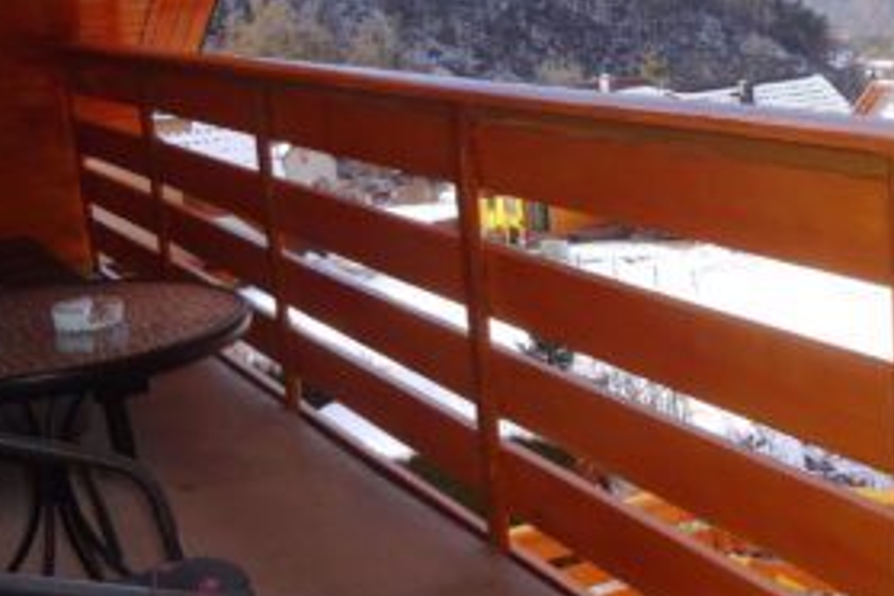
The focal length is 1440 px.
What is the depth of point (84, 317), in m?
2.508
